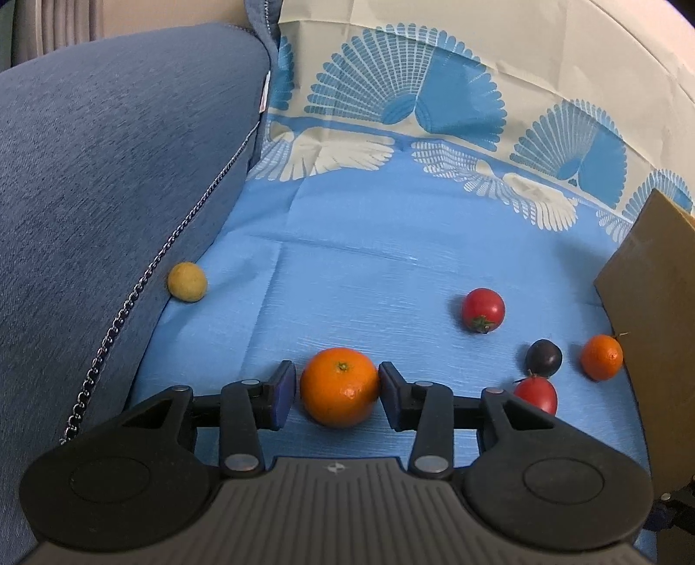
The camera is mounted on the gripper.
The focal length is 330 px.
- Say the depth of point (x=77, y=266).
- about 102 mm
- Of the two, point (x=251, y=247) and point (x=318, y=445), which is closest to the camera?
- point (x=318, y=445)
- From this vantage point, how far off is point (x=613, y=288)?
- about 247 mm
- closest to cam between point (x=252, y=52) and point (x=579, y=389)?
- point (x=579, y=389)
- how far away is point (x=318, y=445) from point (x=579, y=389)
- about 203 mm
